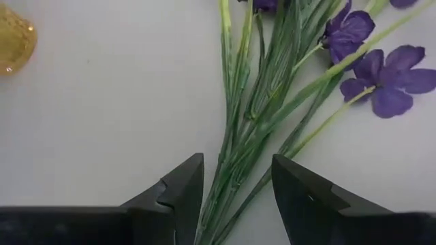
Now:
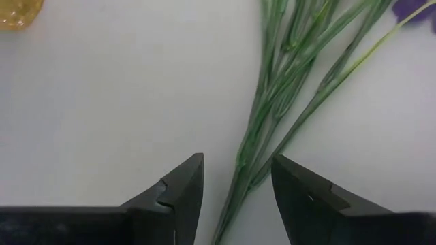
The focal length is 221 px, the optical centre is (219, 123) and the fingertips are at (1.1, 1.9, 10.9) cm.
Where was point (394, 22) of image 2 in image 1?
[342, 100]
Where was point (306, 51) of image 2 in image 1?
[262, 127]
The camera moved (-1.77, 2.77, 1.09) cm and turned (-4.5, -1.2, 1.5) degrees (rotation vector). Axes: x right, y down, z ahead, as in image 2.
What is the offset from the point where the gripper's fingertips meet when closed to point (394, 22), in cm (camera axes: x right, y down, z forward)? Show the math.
In image 1: (342, 100)
Lens distortion: small
With the camera's turn undone = (342, 100) rotated by (4.5, 1.2, -1.5) degrees = (349, 79)
Shift in y = 79 − 22 = 57 px
Pixels from centre = 79 − 123 = -44 px
Depth = (focal length × move down − pixels from centre × move ahead) / shift = (221 × 2.77 − (-44) × 1.09) / 57 = (612.17 − (-47.96)) / 57 = 660.13 / 57 = 11.6 cm
Right of the camera ≈ 9.4 cm
Down from the camera ≈ -5.4 cm
From the fingertips = (right, down, depth) − fingertips = (9.4, -5.4, 11.6) − (1.1, 1.9, 10.9) = (8.3, -7.3, 0.7) cm
Between the fingers? no
